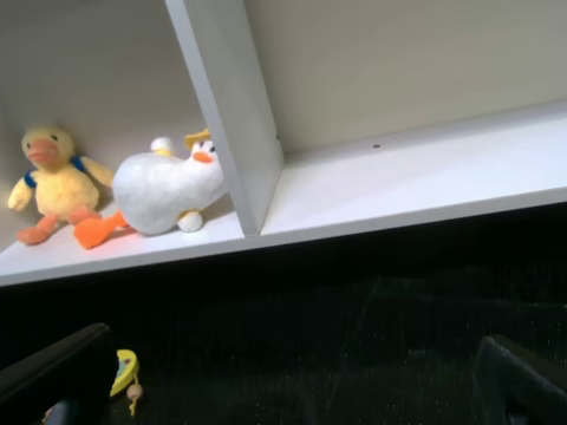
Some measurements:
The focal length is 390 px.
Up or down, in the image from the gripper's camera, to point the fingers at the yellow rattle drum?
down
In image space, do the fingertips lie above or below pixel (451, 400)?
above
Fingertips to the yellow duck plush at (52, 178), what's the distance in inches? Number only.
17.1
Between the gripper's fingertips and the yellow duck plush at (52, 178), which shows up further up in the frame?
the yellow duck plush at (52, 178)
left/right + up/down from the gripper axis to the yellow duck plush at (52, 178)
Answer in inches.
11.1 to the left / 3.6 down
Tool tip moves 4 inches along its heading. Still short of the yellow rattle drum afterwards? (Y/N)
Y
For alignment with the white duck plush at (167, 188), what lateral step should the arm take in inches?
4.8 to the left
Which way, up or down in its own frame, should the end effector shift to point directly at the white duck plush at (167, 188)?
down
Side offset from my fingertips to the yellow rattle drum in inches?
6.0 to the left
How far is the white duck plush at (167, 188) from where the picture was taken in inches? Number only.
13.4
